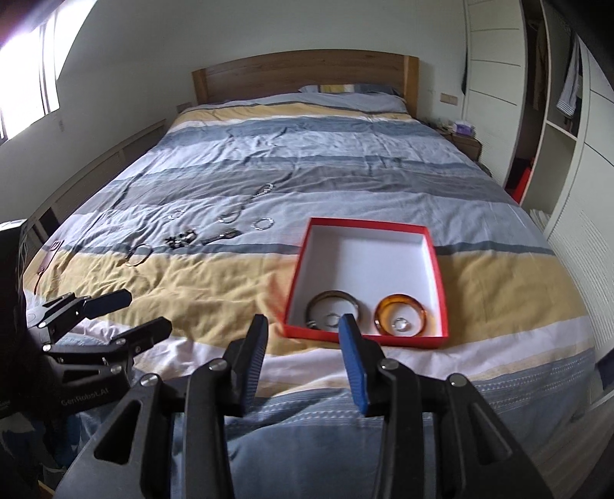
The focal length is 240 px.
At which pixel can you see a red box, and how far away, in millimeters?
(295,284), 319 millimeters

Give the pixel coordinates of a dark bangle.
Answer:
(333, 303)

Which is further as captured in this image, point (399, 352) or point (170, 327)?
point (399, 352)

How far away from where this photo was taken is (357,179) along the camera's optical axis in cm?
57.2

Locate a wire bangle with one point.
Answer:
(139, 254)

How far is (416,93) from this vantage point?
1.367 metres

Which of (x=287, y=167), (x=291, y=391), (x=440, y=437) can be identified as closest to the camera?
(x=440, y=437)

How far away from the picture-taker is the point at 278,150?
2.549 ft

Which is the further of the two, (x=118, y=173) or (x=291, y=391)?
(x=118, y=173)

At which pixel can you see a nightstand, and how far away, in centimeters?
(467,141), 130.6 centimeters

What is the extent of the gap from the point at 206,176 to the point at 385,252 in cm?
57.5

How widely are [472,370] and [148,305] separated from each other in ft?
1.544

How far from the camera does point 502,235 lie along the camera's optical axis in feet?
1.244

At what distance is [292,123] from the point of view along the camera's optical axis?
3.562ft

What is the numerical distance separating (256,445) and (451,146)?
115.6 centimetres

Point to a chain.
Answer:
[245, 204]

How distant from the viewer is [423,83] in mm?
1351

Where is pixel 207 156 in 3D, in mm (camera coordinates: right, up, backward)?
(-375, 396, -803)

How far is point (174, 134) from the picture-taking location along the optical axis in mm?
1204

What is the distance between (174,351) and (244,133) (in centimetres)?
108.7

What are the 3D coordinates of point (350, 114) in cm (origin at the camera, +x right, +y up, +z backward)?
(28.3, 86.8, -120.8)

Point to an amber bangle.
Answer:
[400,309]

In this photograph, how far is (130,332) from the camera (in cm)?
12.2
